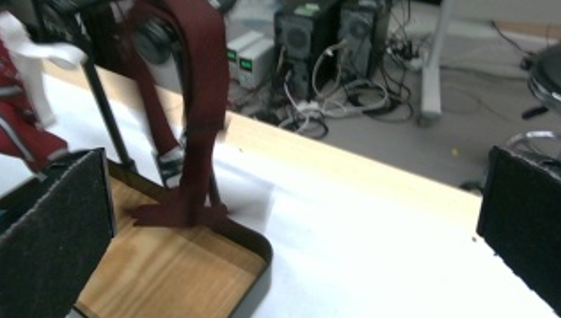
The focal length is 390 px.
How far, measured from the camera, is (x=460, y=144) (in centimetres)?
139.4

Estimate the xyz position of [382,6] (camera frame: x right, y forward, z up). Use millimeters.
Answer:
(401, 1531, 603)

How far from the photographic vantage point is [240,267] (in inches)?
9.81

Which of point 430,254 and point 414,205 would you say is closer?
point 430,254

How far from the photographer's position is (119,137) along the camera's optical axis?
27.5cm

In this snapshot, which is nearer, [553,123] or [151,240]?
[151,240]

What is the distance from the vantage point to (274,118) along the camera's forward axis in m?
1.514

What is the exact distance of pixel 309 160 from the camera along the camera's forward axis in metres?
0.372

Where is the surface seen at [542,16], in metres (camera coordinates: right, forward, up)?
(0.965, 1.470, 0.526)

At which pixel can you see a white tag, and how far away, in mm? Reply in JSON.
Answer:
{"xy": [32, 55], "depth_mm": 212}

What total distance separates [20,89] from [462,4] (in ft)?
5.318

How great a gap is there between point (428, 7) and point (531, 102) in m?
1.096

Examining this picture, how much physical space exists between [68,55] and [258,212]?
17.0 centimetres

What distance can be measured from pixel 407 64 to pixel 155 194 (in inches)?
68.29

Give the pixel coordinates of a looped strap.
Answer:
(189, 95)

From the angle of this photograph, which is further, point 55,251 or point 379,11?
point 379,11

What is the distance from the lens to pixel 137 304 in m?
0.231

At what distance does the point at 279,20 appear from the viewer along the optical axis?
1.454 meters

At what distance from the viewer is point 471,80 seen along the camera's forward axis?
174.0 centimetres
